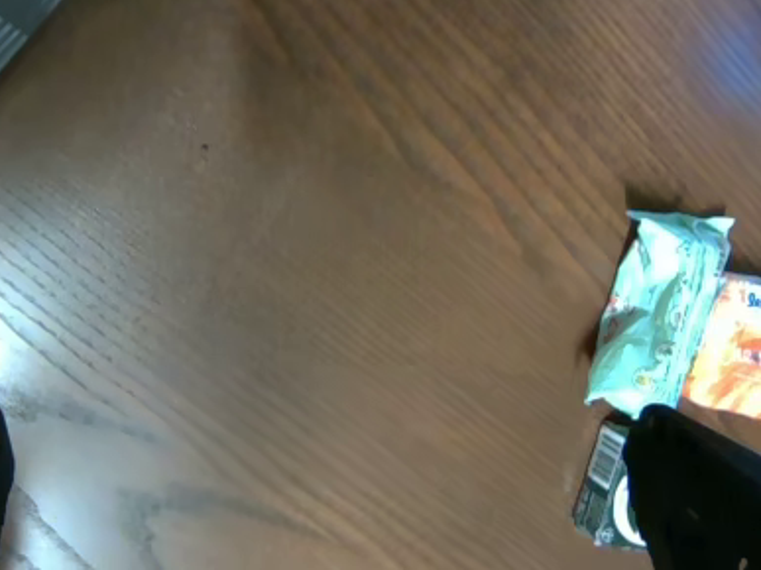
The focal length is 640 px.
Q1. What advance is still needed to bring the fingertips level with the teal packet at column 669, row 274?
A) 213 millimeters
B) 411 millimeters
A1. A

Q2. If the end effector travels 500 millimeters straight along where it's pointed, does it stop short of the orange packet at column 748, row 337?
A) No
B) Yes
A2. A

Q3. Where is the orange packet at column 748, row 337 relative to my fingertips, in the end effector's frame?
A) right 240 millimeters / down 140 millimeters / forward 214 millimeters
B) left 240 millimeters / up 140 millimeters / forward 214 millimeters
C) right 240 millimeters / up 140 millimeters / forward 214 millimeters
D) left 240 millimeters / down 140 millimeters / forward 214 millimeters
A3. A

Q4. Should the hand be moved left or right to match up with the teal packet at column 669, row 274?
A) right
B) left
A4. A

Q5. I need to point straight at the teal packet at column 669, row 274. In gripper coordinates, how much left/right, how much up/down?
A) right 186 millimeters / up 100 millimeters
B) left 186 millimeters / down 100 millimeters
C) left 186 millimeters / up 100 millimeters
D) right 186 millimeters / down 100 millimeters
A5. D

